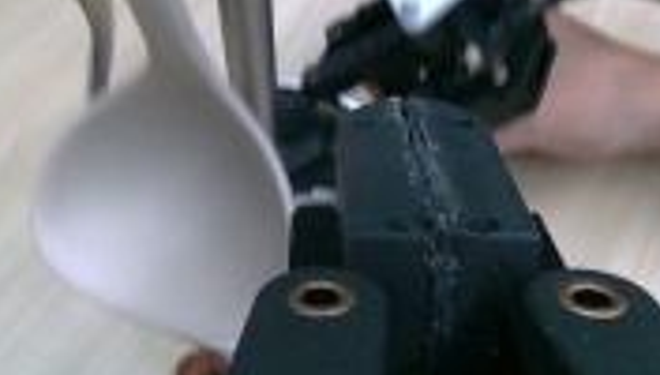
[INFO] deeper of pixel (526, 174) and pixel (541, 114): Pixel (526, 174)
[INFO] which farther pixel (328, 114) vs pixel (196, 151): Pixel (328, 114)
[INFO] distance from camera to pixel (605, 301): 2.9 inches
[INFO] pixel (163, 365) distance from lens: 13.9 inches
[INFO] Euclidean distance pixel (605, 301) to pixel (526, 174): 13.3 inches
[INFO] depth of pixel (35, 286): 14.6 inches
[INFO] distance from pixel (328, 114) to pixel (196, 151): 4.9 inches
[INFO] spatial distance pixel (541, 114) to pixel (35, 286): 9.3 inches
